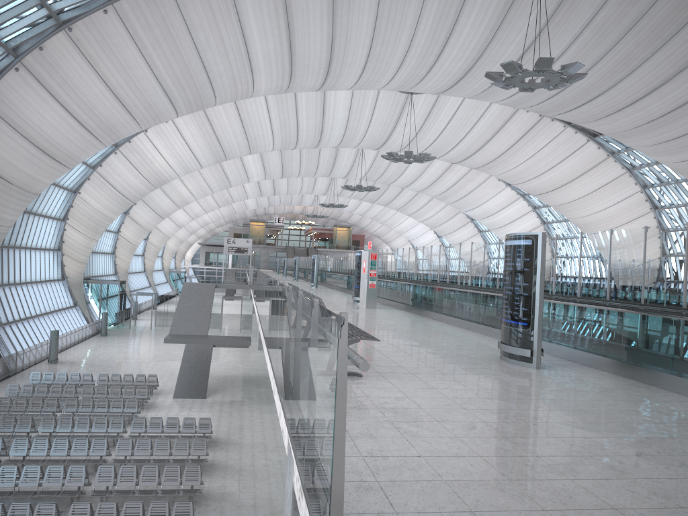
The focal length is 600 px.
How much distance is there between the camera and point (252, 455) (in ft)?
63.4

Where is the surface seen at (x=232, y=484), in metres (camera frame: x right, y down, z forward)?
(-3.14, 6.35, 16.73)

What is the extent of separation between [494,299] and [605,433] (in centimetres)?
744

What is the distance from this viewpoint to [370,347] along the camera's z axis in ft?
31.2

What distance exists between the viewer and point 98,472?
15.1 meters

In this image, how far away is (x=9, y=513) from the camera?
12.5 meters

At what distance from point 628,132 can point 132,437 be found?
32.5 meters

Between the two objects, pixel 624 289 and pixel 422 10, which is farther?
pixel 422 10

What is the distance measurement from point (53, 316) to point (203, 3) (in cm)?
2558

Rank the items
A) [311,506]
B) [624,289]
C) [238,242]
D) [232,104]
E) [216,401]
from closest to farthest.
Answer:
[311,506], [624,289], [216,401], [238,242], [232,104]

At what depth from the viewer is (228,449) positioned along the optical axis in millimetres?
19842

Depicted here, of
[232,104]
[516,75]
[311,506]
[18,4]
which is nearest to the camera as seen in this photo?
[311,506]

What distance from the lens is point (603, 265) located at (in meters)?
11.2

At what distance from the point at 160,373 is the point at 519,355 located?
27443 millimetres

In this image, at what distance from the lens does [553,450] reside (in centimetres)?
435

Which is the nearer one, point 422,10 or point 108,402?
point 108,402

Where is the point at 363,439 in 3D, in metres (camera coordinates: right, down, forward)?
(0.15, 1.34, 4.40)

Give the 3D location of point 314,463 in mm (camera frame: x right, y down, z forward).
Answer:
(-145, 1025, 2966)

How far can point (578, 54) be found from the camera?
2978 centimetres

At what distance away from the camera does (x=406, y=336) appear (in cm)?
1131

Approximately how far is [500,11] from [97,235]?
34841 millimetres

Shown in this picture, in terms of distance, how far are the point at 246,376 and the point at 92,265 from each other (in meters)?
28.4

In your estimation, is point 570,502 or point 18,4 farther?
point 18,4
